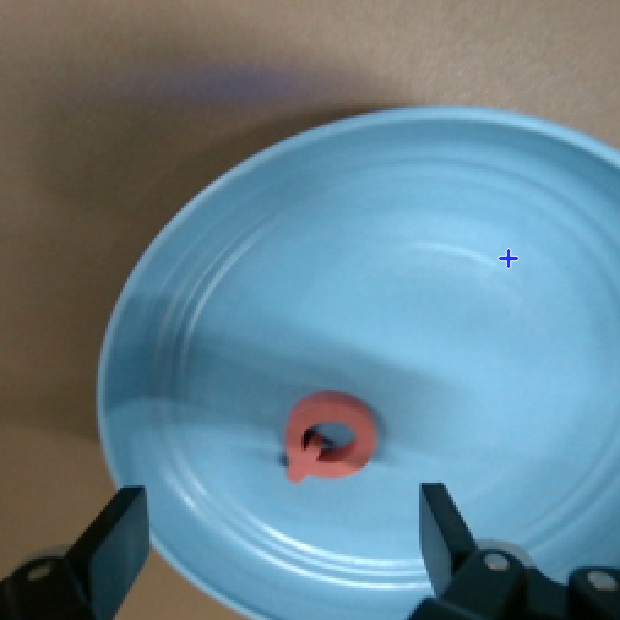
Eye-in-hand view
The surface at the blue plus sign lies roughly 0.104 meters from the fingertips.
